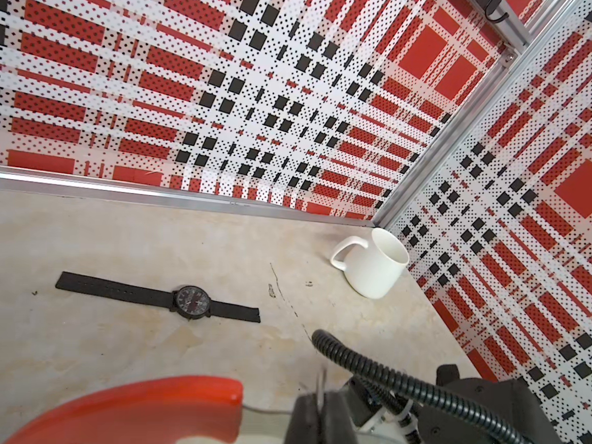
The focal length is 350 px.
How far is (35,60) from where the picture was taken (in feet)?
1.303

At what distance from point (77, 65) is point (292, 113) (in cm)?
29.3

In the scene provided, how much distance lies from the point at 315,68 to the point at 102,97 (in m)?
0.294

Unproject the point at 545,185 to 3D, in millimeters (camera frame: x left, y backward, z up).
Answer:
(-460, -607, 63)

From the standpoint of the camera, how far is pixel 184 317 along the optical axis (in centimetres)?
40.7

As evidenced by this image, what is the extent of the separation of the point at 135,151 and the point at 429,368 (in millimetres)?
554

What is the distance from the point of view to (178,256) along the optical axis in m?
0.463

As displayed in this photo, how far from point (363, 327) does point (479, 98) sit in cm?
50.0

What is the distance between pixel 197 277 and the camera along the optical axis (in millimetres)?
455

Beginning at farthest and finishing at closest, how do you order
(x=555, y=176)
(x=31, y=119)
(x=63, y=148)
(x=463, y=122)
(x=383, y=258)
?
(x=463, y=122)
(x=555, y=176)
(x=383, y=258)
(x=63, y=148)
(x=31, y=119)

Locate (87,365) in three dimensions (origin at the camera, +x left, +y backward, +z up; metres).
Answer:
(0.185, -0.328, -0.120)

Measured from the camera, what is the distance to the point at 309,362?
449mm

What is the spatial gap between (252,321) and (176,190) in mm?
250

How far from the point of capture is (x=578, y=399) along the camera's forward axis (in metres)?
0.557

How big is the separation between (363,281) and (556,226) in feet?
1.179

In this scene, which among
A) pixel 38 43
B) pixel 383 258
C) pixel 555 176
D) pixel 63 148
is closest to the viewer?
pixel 38 43

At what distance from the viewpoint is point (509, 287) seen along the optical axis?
2.114ft

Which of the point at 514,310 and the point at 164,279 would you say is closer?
the point at 164,279

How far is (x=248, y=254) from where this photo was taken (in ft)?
1.743

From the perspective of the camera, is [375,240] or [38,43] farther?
[375,240]

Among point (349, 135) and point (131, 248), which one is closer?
point (131, 248)

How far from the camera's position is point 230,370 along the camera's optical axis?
1.276 ft

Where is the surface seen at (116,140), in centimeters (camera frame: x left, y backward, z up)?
(24.7, -50.0, 10.7)
